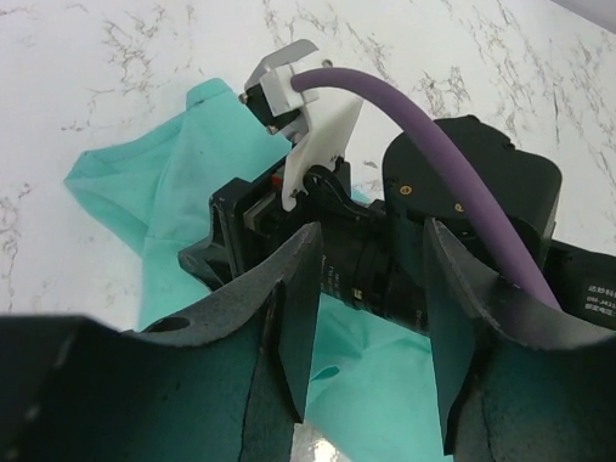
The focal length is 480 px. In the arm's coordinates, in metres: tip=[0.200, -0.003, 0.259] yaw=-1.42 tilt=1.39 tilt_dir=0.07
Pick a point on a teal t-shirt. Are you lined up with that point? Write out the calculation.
Teal t-shirt: at (139, 182)
Where the gripper would land if lowered vertically: (241, 346)
Gap right in the picture ≈ -0.095 m
Gap up in the picture ≈ 0.116 m
Picture right, in the arm's axes = (cos(yaw), sin(yaw)) = (cos(-1.42), sin(-1.42)) = (0.150, -0.989)
Picture up, in the arm's axes = (-sin(yaw), cos(yaw)) = (0.989, 0.150)
Move = gap right × picture right + gap up × picture up = -0.095 × (0.150, -0.989) + 0.116 × (0.989, 0.150) = (0.100, 0.111) m
New position = tip + move = (0.200, -0.003) + (0.100, 0.111) = (0.300, 0.108) m
Distance to move = √(0.100² + 0.111²) = 0.149 m
Lined up (within 0.02 m)? 0.149 ≥ 0.02, so no
